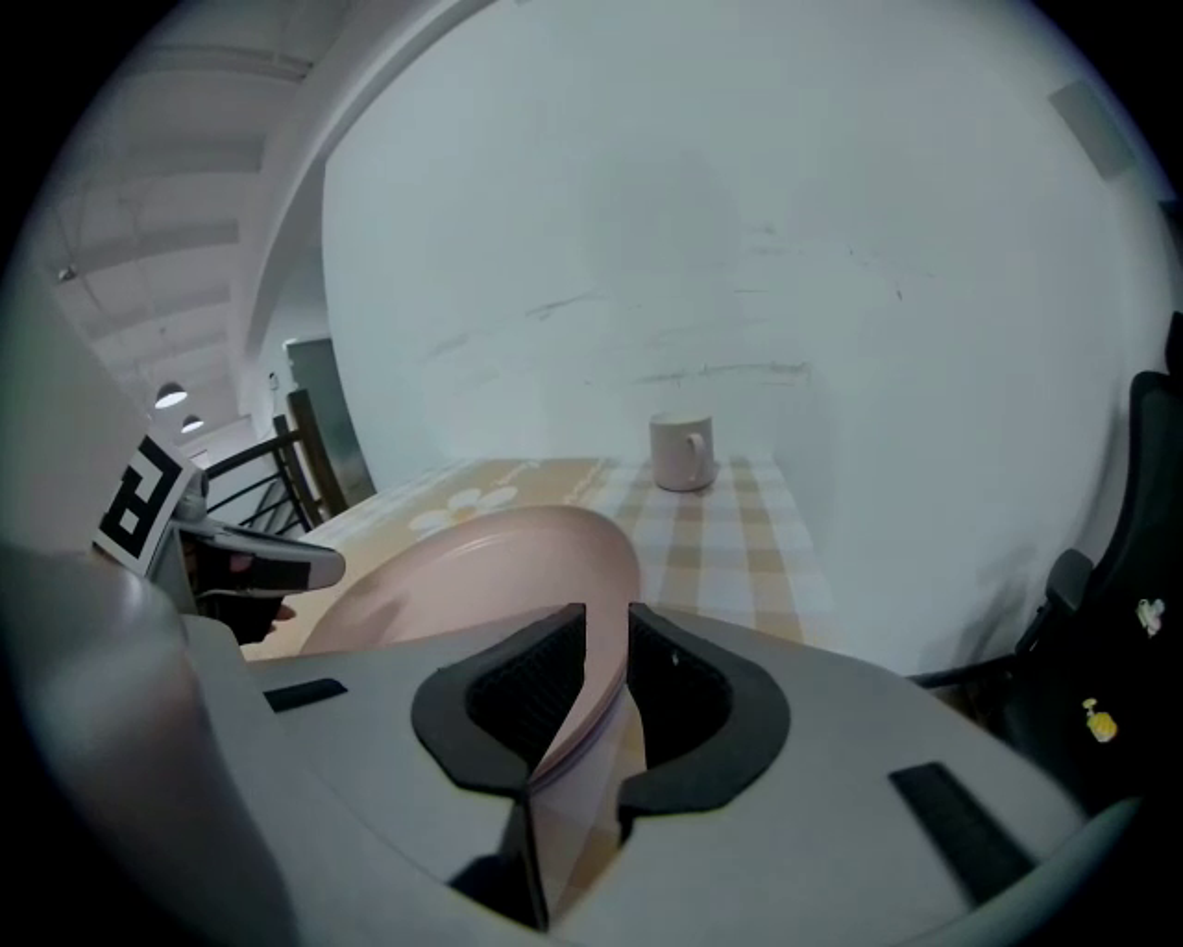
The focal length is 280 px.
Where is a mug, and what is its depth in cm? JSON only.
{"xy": [679, 442], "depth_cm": 32.9}
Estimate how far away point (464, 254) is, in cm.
46.9
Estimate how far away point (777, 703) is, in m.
0.044
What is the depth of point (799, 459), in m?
0.397
